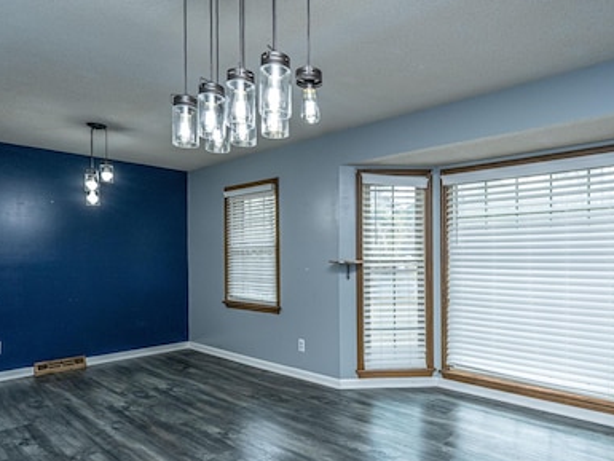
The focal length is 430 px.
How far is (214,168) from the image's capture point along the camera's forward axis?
19.1 feet

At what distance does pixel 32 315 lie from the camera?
5.10m

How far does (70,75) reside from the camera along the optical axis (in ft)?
10.4

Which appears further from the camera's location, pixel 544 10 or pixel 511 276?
pixel 511 276

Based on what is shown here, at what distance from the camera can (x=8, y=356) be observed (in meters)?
4.94

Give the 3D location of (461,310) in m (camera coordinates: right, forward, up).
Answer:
(1.46, 3.78, -0.75)

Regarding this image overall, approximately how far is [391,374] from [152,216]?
376 cm

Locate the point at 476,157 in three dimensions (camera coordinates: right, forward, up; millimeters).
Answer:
(1480, 3570, 631)

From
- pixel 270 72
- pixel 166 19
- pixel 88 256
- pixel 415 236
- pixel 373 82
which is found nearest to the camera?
pixel 270 72

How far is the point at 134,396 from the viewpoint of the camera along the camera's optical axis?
4.10 m

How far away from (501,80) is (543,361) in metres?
2.20

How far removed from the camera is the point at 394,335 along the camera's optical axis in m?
4.02

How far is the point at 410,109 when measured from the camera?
3456mm

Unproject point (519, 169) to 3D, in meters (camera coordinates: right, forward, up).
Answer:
(1.78, 3.37, 0.50)

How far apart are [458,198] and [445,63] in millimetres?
1550

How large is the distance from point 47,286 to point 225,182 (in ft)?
7.38

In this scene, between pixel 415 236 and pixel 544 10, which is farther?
pixel 415 236

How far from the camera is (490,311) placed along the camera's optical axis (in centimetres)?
356

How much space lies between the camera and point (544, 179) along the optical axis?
3.25 metres

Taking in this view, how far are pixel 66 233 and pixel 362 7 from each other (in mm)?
4530

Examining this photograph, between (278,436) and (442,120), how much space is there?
268 centimetres

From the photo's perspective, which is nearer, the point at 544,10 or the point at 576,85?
the point at 544,10

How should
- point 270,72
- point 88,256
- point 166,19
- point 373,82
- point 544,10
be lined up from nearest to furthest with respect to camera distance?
point 270,72
point 544,10
point 166,19
point 373,82
point 88,256
